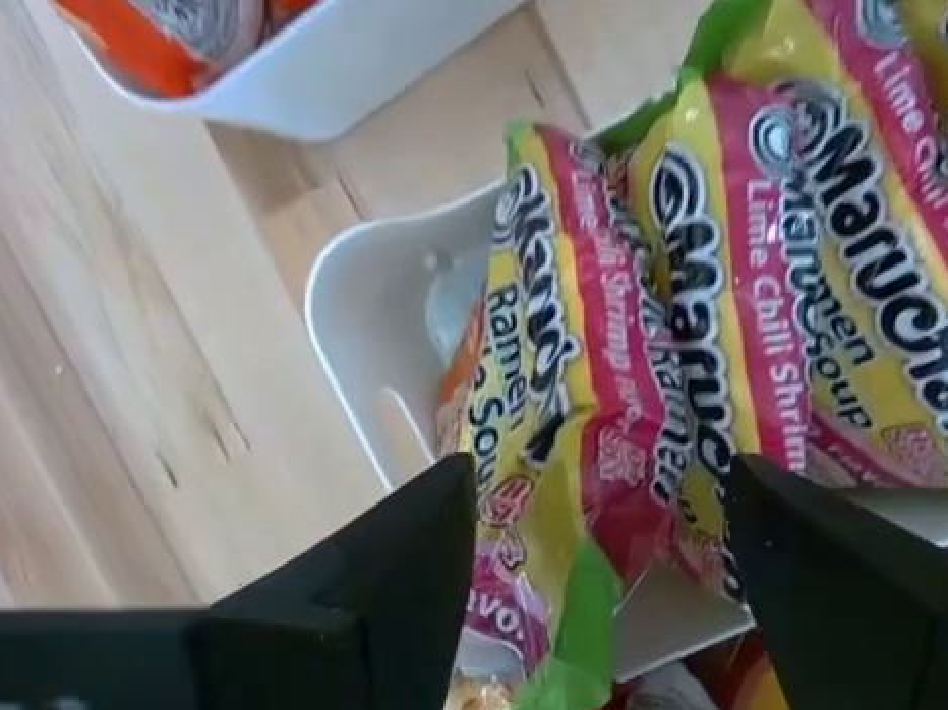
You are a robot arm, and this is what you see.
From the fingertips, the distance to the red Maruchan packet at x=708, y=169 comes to 6.7 cm.
